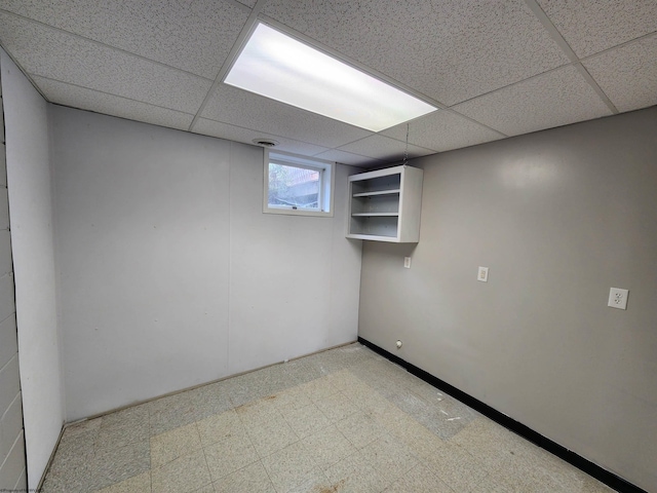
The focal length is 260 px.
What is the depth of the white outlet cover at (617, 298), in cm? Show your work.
Opposite edges: (619, 288), (616, 308)
Real size ≈ 12.8 cm
Apparent size = √((619 − 616)² + (308 − 288)²) = 20 px
Depth = focal length × real size ÷ apparent size = 260 × 12.8 ÷ 20 = 166.4 cm
